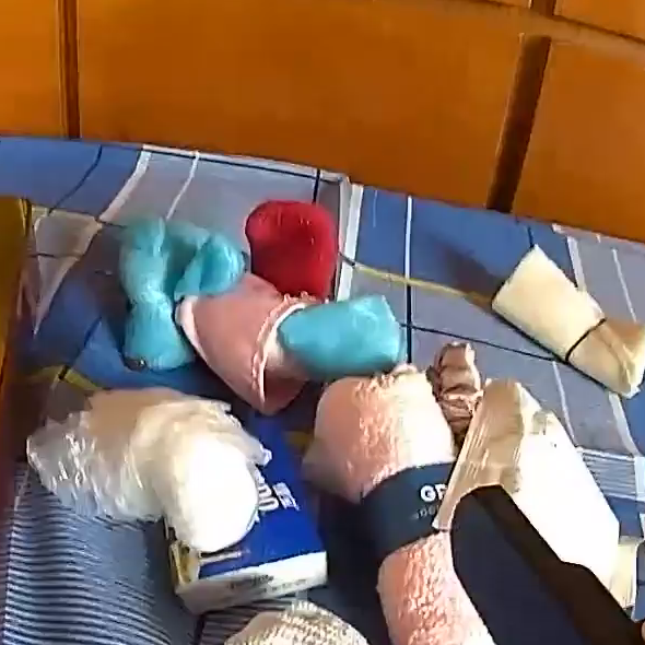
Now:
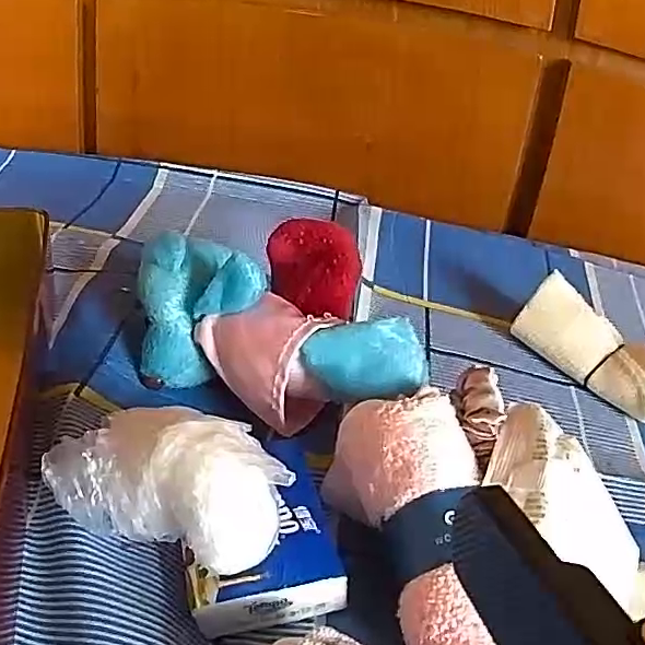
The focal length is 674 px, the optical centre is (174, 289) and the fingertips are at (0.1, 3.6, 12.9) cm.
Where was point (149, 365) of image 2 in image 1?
[132, 347]
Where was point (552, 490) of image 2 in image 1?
[528, 465]
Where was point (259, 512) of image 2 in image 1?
[239, 490]
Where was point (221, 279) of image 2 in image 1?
[199, 261]
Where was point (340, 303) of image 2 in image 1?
[318, 283]
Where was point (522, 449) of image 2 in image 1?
[498, 425]
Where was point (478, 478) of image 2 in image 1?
[454, 454]
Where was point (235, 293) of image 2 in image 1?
[213, 275]
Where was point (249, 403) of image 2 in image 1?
[230, 383]
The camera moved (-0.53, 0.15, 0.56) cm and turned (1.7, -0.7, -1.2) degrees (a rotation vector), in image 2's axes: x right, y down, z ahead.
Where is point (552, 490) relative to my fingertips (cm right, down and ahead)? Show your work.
In image 1: (528, 465)
Lens distortion: too large to triangulate
Depth by eye ≈ 19.9 cm
Right of the camera ≈ 13.1 cm
Down from the camera ≈ 6.9 cm
Offset = (right, down, depth) - fingertips = (13.1, 6.9, 19.9) - (0.1, 3.6, 12.9) = (13.0, 3.3, 7.0) cm
Between the fingers? no
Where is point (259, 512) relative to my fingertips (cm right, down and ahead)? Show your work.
In image 1: (239, 490)
Lens distortion: too large to triangulate
Depth by eye ≈ 20.0 cm
Right of the camera ≈ 2.6 cm
Down from the camera ≈ 6.9 cm
Offset = (right, down, depth) - fingertips = (2.6, 6.9, 20.0) - (0.1, 3.6, 12.9) = (2.5, 3.3, 7.1) cm
Between the fingers? no
